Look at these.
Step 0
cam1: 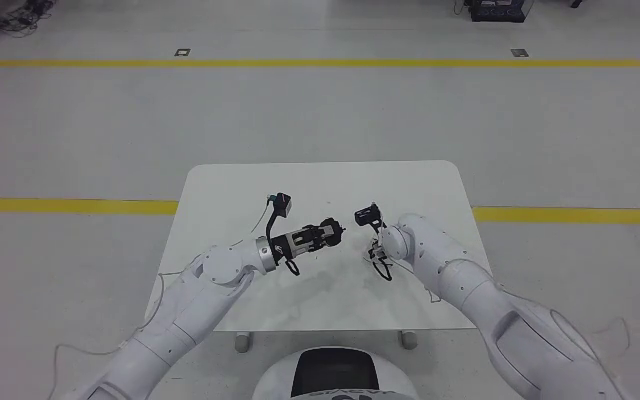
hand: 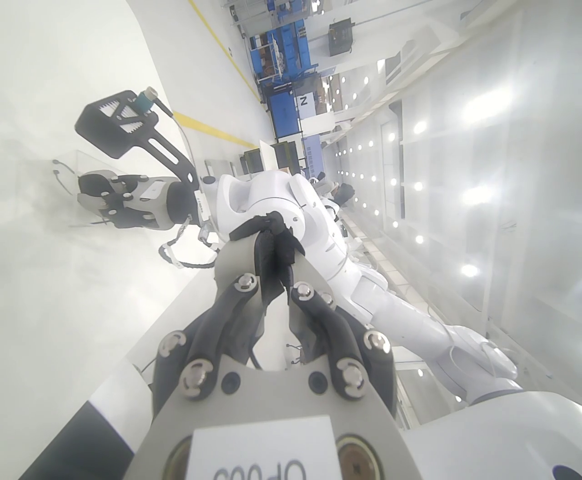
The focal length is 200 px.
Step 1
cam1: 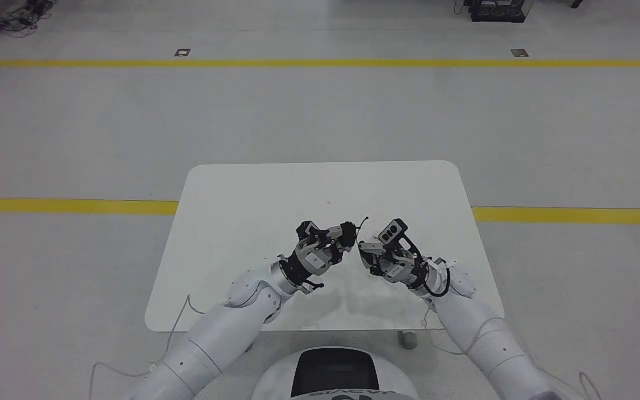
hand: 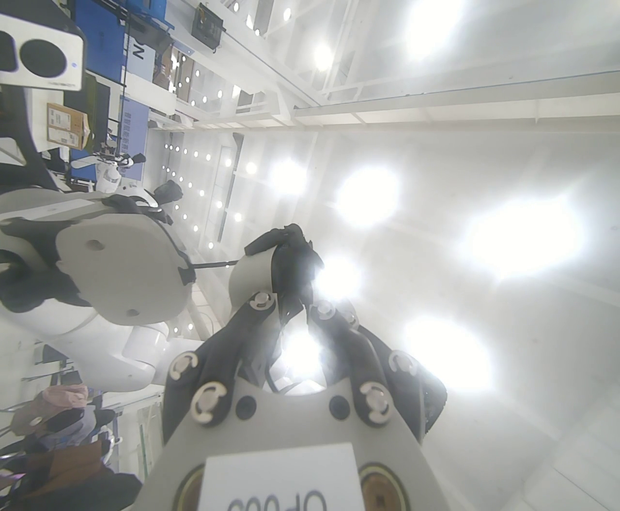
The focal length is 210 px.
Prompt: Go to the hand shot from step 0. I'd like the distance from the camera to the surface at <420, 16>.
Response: Approximately 3.93 m.

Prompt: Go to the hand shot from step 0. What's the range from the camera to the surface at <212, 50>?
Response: Roughly 2.62 m from the viewpoint.

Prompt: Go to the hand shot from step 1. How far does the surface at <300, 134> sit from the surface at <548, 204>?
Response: roughly 4.36 m

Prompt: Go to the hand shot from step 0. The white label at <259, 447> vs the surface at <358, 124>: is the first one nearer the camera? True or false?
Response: True

